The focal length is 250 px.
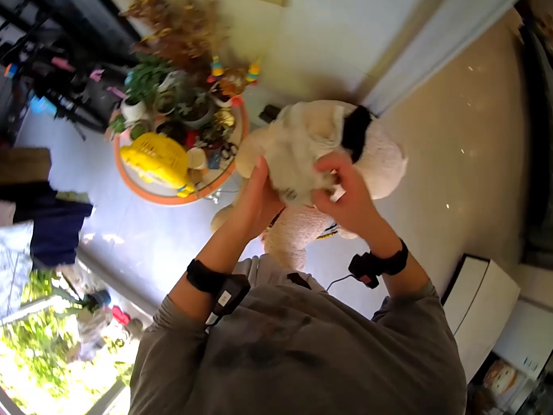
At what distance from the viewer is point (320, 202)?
0.316 metres

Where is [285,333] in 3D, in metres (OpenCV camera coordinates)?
(0.017, 0.162, 0.288)

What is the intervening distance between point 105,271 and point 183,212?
0.658 meters

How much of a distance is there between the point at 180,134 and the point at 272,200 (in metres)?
0.587

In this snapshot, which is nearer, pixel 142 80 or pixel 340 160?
pixel 340 160

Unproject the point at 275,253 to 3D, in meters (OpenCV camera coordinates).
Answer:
(-0.001, 0.182, 0.961)

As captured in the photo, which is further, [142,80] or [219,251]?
[142,80]

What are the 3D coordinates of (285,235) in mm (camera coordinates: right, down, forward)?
(36, 109, 949)

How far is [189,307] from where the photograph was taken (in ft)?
1.053

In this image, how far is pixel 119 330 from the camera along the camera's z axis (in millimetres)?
1004

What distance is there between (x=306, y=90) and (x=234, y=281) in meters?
0.637

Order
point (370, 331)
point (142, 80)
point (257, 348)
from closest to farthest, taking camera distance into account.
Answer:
point (257, 348) < point (370, 331) < point (142, 80)

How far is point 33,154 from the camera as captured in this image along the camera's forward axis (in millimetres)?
588

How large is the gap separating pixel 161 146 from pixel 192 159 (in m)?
0.134

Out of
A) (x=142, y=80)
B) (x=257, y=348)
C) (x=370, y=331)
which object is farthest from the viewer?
(x=142, y=80)

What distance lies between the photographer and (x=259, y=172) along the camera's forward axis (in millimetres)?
286

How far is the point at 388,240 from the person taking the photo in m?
0.335

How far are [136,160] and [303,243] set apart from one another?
0.665 metres

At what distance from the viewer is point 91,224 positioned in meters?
1.360

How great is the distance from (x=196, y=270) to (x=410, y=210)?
1.890 metres

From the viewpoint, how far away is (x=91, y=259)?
3.869 feet

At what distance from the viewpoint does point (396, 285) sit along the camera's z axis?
0.347 meters
